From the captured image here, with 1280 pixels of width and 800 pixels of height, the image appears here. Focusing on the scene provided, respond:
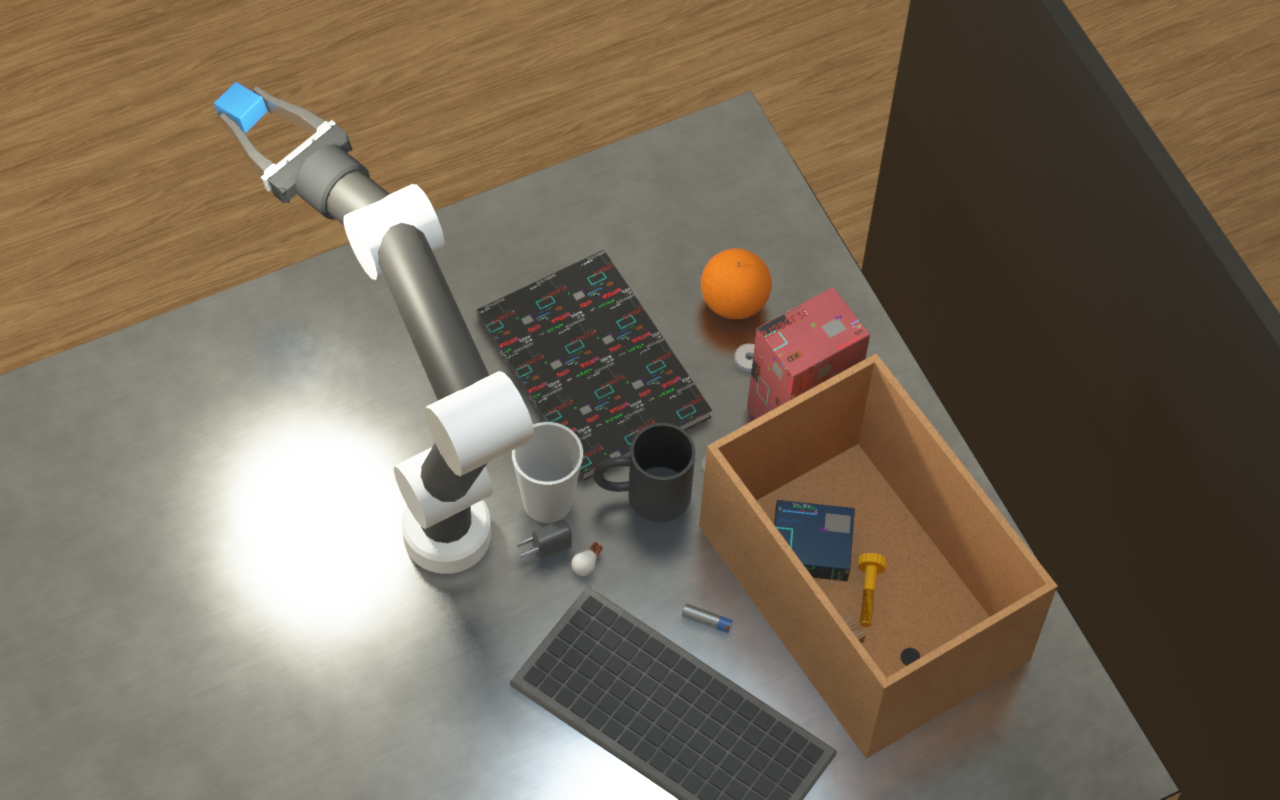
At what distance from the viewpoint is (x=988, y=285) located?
10.550ft

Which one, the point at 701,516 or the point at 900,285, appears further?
the point at 900,285

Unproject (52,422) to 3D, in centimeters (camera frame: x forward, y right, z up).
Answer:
(285.7, -60.8, -2.3)

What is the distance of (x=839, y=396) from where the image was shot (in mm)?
2741

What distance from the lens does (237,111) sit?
108.44 inches

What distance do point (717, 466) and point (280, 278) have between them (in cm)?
57.2

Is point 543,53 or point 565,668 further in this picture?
point 543,53

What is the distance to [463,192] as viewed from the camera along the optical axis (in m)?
4.121

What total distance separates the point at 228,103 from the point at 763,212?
608mm

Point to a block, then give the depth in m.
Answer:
(241,106), 2.757 m

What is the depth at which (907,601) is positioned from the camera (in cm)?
277.9

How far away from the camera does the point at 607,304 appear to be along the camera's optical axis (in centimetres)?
292.9

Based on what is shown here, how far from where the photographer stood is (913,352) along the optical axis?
3.537m

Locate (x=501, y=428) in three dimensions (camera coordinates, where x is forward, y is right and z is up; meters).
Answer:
(2.425, -0.122, -0.025)

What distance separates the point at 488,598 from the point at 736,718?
0.281m

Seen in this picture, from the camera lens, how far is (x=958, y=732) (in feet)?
8.900

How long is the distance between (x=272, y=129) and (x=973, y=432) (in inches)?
50.89

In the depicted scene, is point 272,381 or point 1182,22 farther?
point 1182,22

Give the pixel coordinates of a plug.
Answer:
(549, 540)
